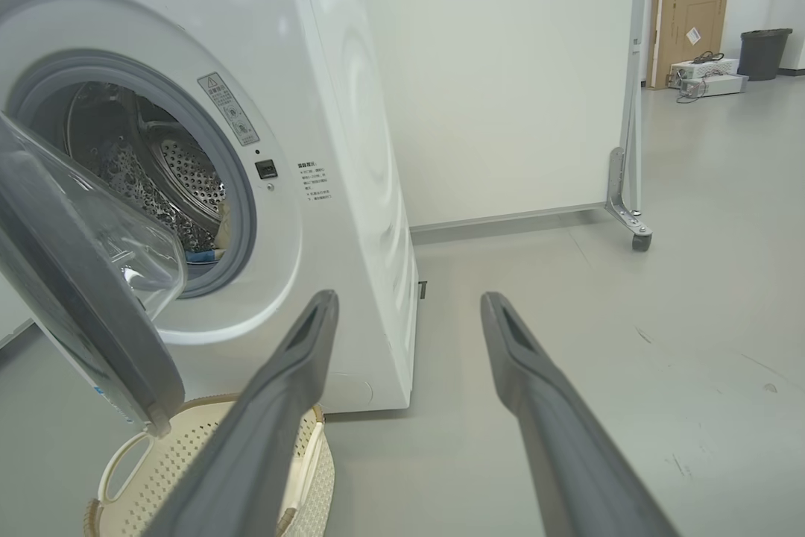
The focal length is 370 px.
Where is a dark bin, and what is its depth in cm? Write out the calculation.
Pixel: (764, 52)
Endpoints: (761, 79), (766, 30)
Span in pixels = sqrt((766 - 761)^2 + (79 - 30)^2) = 49 px
Actual span ≈ 27.5 cm
Distance from the camera = focal length * actual span / span in pixels = 370 * 27.5 / 49 = 207.7 cm
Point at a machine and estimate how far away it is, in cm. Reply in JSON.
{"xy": [358, 187], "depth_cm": 44.3}
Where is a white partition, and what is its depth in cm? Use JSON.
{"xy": [514, 105], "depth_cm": 87.4}
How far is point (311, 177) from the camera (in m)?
0.397
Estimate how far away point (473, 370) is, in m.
0.682
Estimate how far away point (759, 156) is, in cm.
122.9
